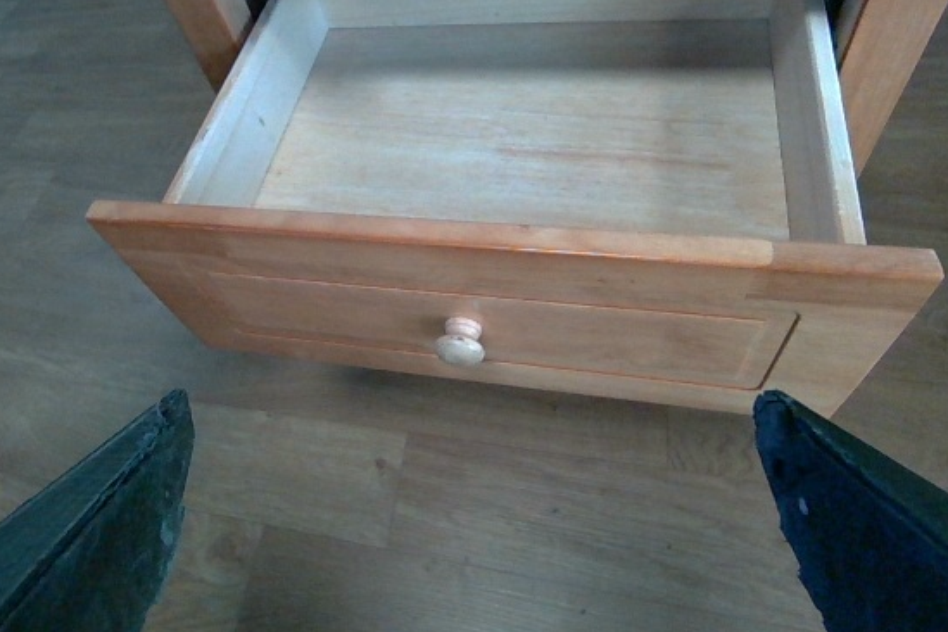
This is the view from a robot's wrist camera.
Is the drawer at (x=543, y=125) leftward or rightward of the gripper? That's right.
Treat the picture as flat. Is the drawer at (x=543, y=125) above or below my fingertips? In the picture, the drawer at (x=543, y=125) is above the fingertips.
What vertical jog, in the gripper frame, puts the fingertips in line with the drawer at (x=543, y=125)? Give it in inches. Shift 3.3 in down.
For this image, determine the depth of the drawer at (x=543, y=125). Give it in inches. Depth: 18.0 in.
